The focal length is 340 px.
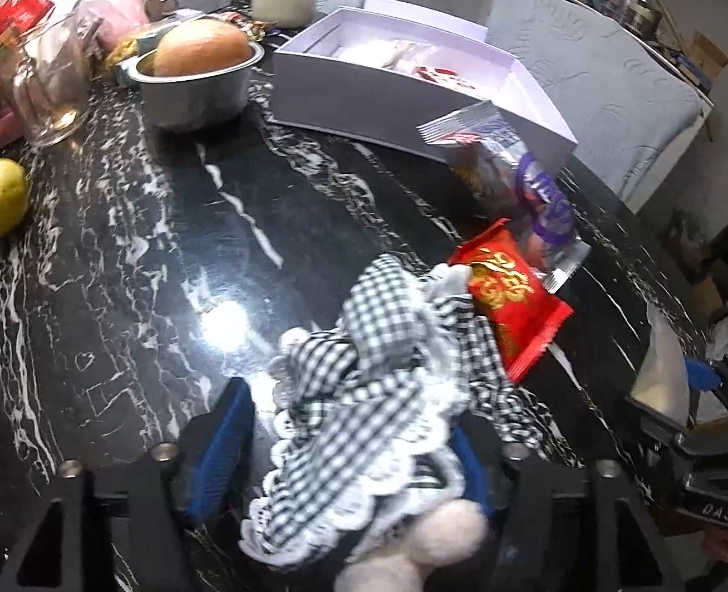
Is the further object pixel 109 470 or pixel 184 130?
pixel 184 130

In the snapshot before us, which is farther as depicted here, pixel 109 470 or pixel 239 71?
pixel 239 71

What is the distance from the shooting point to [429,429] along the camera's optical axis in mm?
89

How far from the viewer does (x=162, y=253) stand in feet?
0.491

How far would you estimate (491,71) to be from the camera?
33.1 centimetres

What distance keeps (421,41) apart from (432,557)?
0.446 m

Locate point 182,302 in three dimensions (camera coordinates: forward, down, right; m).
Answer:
(0.139, 0.003, -0.082)

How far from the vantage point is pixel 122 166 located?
177 mm

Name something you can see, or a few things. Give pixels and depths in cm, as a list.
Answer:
- doll (365, 418): 9.2 cm
- box (427, 85): 18.4 cm
- red pack (510, 302): 14.4 cm

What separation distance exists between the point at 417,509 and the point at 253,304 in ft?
0.354

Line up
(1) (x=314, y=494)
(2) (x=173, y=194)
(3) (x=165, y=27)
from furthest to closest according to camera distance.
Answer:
(3) (x=165, y=27)
(2) (x=173, y=194)
(1) (x=314, y=494)

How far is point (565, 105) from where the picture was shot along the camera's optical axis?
0.456 metres

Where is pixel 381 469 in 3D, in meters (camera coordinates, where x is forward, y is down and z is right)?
(0.085, 0.047, 0.005)

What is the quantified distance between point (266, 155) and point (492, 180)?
0.139 meters

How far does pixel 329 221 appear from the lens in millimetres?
180

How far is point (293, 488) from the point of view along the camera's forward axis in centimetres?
9.0

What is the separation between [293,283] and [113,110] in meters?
0.258

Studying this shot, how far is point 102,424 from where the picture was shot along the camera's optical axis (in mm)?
102
